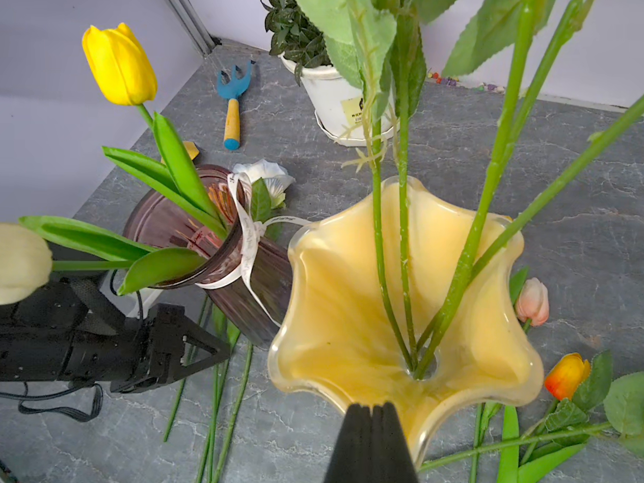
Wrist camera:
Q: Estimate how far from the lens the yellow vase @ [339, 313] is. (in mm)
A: around 237 millimetres
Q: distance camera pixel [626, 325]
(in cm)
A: around 33 centimetres
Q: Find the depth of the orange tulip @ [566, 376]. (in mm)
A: around 300 millimetres
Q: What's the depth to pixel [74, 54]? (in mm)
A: around 647 millimetres
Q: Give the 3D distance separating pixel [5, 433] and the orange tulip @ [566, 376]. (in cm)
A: around 67 centimetres
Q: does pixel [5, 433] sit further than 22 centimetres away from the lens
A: yes
